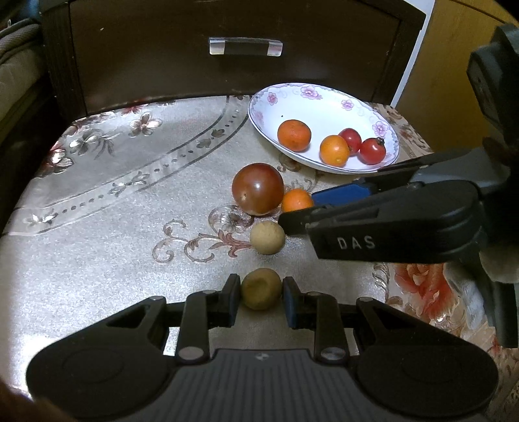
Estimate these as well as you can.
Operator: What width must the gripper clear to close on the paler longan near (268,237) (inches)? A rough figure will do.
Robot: 1 inch wide.
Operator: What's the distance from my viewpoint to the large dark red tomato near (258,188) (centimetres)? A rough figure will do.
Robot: About 18 centimetres.
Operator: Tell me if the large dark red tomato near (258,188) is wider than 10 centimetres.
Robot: No
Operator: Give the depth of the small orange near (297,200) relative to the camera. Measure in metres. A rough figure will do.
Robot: That's 0.19 metres.
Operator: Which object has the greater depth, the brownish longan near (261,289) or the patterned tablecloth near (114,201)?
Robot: The patterned tablecloth is further.
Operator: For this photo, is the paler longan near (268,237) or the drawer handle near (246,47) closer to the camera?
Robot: Pretty sure it's the paler longan.
